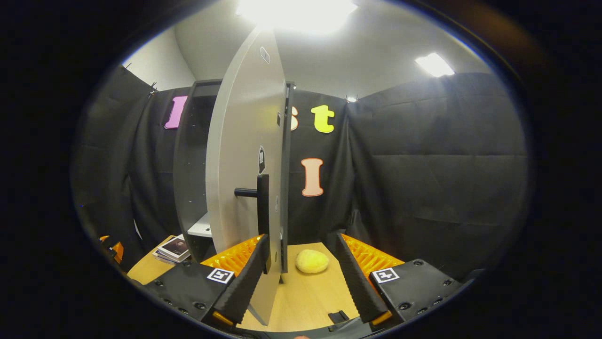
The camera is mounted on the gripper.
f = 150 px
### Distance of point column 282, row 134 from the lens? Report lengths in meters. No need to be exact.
0.46 m

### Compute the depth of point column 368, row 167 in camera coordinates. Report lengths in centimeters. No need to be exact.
97 cm

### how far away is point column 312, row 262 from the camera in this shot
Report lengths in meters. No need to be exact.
0.59 m

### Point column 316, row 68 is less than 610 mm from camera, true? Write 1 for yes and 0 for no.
0

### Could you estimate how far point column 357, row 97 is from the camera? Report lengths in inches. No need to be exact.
48 in

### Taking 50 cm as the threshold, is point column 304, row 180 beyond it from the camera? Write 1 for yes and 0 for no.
1

